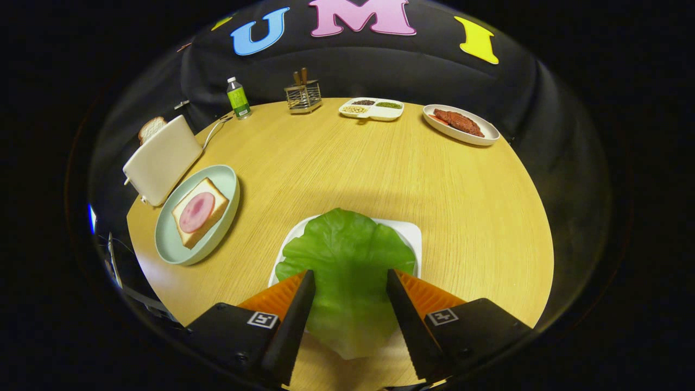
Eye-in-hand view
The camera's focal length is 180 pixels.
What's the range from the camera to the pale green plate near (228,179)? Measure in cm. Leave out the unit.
25.5
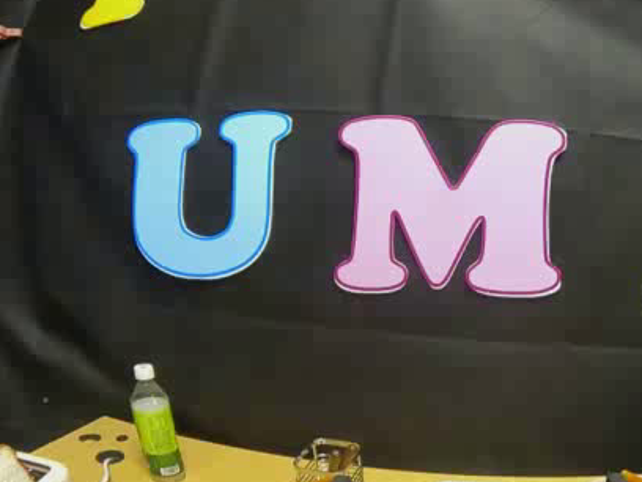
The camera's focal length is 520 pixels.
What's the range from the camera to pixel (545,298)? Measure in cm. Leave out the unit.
75.0
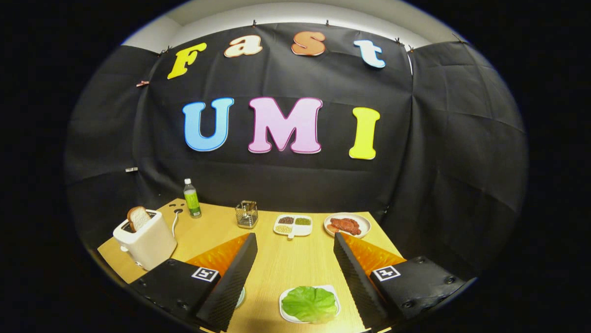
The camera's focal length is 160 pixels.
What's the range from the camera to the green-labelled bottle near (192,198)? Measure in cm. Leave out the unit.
63.7
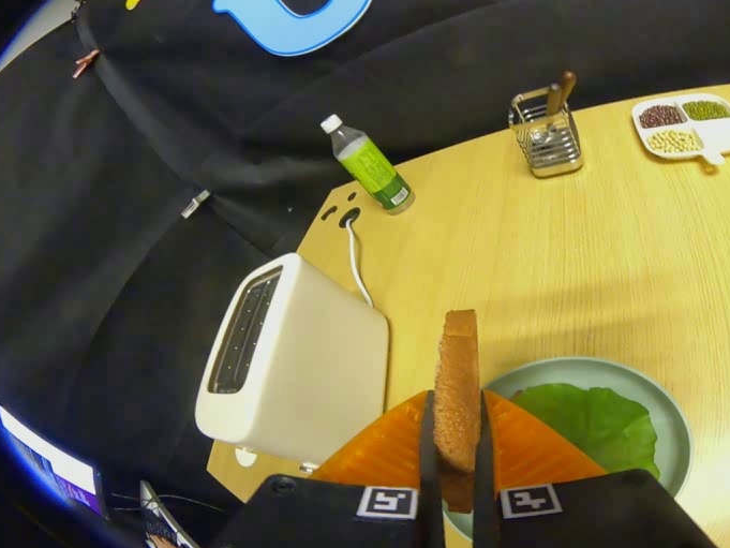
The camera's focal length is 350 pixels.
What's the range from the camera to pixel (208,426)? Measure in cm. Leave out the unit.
26.3
